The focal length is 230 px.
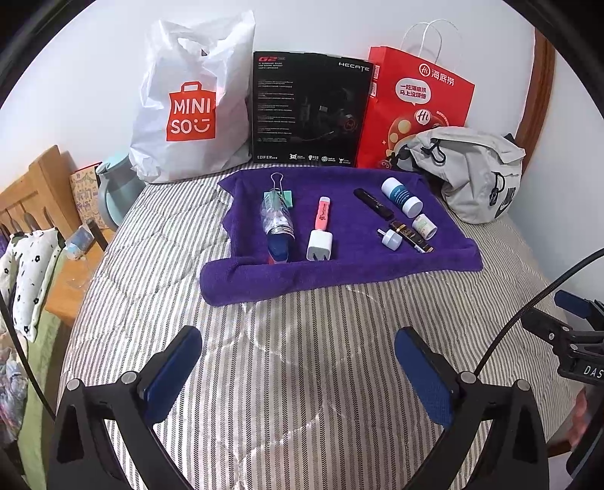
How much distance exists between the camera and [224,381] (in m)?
0.189

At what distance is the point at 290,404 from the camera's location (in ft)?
0.585

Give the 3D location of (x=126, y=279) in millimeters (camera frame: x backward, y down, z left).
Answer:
(-249, 25, 233)

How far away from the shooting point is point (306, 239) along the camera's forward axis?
1.001ft

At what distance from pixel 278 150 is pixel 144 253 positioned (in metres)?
0.312

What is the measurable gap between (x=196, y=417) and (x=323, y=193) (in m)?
0.361

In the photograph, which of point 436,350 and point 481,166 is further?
point 481,166

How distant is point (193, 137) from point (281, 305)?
0.306 metres

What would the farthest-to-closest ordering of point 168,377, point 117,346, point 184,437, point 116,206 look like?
point 116,206
point 117,346
point 184,437
point 168,377

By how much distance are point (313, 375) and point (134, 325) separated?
206mm

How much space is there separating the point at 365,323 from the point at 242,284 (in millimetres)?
136

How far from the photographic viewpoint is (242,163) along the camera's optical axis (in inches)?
16.90

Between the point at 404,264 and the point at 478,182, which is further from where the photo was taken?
the point at 478,182

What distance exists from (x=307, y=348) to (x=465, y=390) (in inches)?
6.79

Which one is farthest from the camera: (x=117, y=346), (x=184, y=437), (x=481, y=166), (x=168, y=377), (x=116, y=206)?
(x=116, y=206)

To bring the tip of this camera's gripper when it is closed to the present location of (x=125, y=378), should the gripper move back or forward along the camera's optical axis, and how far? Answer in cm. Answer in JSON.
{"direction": "back", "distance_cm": 7.1}

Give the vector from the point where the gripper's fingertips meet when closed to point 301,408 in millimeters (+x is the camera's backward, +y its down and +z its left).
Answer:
(-46, 96, -2)

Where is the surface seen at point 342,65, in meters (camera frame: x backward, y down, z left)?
(-0.289, -0.339, -0.076)

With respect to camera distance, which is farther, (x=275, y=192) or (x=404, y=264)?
(x=275, y=192)

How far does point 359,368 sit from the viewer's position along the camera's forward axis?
0.670 feet

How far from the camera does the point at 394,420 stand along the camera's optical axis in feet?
0.547

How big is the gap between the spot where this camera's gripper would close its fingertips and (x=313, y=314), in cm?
11.4

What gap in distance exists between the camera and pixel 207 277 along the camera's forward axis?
0.217m

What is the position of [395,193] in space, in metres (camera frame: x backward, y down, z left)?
(-0.354, -0.114, -0.163)

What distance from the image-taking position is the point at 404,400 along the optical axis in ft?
0.588

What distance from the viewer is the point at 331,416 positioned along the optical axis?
6.77 inches

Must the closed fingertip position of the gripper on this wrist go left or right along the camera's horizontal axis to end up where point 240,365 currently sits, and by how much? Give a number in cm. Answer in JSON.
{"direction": "left", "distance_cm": 5.5}
